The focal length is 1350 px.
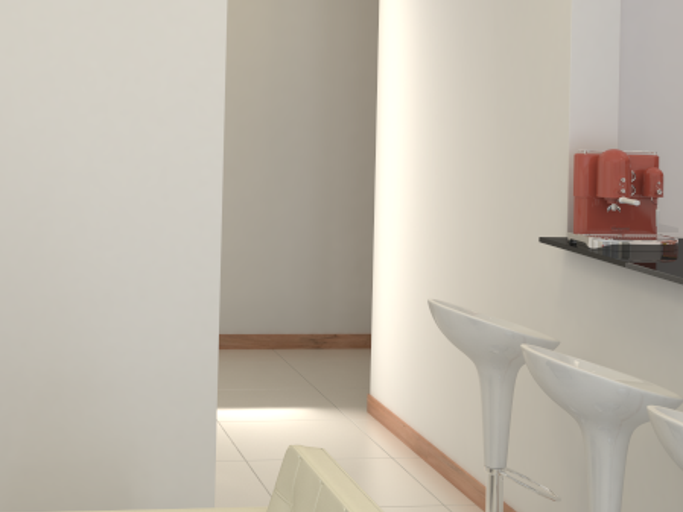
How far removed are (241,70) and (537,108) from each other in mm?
3751

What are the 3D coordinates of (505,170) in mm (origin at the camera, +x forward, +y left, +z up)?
(5571, -660, 349)

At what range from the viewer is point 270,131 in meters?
8.79

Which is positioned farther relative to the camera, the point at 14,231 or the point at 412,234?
the point at 412,234

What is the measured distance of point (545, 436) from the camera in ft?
17.3

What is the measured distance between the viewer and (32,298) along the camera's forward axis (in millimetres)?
5111

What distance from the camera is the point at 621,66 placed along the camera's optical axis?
5.21 meters

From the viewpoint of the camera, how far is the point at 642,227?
16.0 feet

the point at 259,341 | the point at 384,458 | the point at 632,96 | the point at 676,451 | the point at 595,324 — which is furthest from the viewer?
the point at 259,341

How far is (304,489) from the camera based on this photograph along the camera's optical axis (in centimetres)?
299

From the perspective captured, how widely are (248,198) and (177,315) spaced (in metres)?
3.59

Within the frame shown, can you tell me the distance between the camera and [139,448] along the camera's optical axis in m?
5.30

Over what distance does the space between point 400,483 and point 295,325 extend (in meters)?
2.93

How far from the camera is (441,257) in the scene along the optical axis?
20.7ft

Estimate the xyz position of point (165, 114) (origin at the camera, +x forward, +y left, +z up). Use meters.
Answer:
(5.15, 0.68, 0.54)

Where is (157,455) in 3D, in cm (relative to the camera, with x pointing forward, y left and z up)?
(532, 71, -76)

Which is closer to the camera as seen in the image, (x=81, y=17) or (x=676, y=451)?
(x=676, y=451)

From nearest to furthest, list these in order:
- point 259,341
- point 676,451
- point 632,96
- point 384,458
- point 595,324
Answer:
1. point 676,451
2. point 595,324
3. point 632,96
4. point 384,458
5. point 259,341

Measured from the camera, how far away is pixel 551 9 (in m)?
5.11

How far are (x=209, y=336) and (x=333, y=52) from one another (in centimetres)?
391

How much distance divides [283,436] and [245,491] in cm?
92

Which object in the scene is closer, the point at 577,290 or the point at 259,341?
the point at 577,290

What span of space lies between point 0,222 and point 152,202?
1.92 ft
